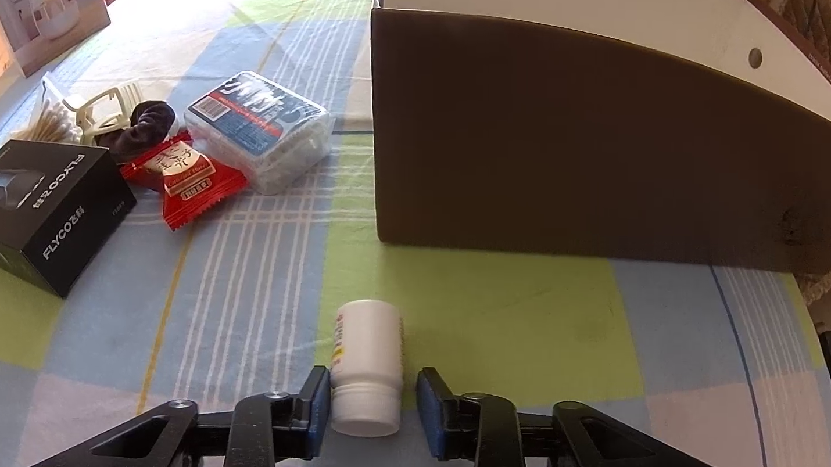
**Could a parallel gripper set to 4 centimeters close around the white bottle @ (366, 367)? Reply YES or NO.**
YES

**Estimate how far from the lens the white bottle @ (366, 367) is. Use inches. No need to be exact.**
about 5 inches

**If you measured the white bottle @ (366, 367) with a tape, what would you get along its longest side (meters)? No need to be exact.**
about 0.05 meters

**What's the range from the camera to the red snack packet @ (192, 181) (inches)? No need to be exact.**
about 9 inches

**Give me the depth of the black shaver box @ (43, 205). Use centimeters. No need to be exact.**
about 18 centimeters

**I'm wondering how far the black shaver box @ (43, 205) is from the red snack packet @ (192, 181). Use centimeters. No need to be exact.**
about 9 centimeters

